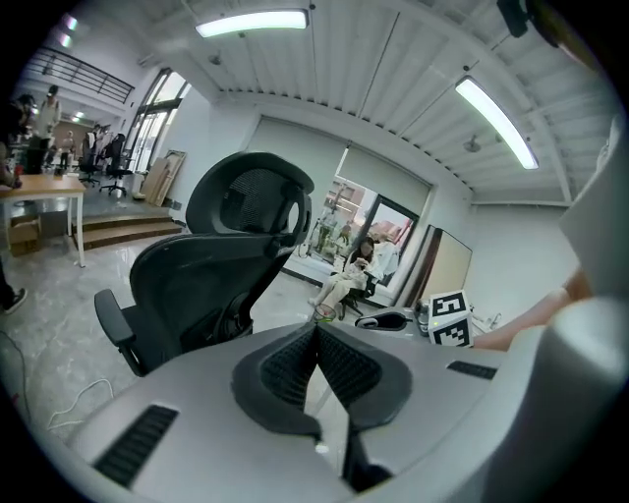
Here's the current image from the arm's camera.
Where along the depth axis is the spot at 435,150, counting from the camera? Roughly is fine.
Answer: 6 feet
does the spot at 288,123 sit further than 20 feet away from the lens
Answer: No
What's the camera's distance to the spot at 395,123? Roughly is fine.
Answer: 6 feet
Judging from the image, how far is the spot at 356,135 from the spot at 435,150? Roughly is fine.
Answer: 5 feet
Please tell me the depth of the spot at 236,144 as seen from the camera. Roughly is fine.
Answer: 7 feet
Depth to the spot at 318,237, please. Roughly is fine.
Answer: 9 feet
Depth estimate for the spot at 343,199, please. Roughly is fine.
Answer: 9 feet
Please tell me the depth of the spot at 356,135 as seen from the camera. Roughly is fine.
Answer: 7 feet
